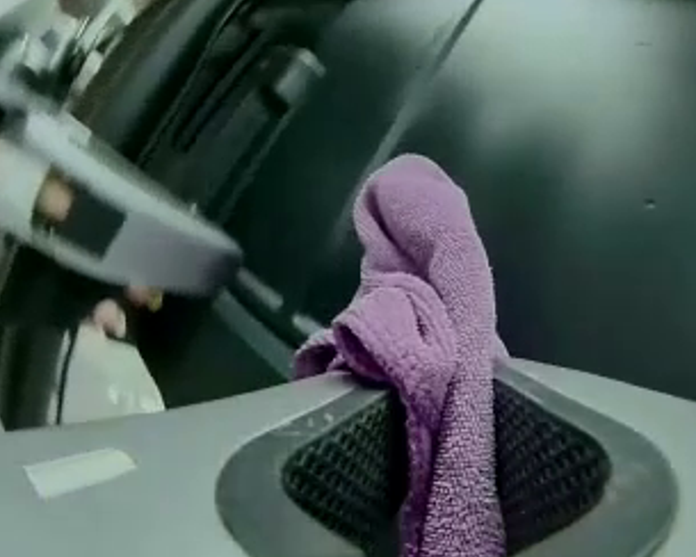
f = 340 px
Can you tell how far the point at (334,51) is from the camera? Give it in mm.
299 millimeters.
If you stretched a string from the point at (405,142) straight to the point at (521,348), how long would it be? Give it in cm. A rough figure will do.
15 centimeters.
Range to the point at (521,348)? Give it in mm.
144 millimeters.
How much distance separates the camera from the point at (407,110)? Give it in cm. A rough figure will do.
22 centimeters.
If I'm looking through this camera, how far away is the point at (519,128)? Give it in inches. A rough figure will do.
7 inches.
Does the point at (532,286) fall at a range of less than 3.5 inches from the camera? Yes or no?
No.
